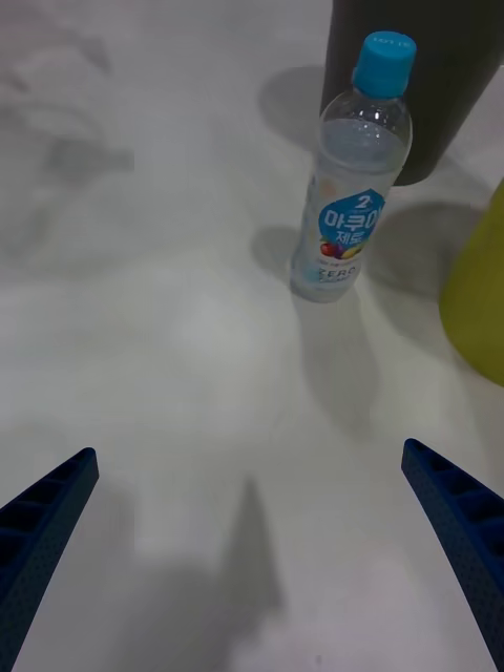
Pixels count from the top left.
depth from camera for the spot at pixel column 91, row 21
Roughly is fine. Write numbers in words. Sixty-four centimetres
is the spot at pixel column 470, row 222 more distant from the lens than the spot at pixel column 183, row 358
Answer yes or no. Yes
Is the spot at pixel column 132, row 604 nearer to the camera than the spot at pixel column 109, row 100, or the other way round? The spot at pixel column 132, row 604
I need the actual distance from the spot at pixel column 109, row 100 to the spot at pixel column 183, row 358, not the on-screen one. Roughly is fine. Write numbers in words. Forty centimetres
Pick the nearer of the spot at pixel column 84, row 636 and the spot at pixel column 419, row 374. The spot at pixel column 84, row 636
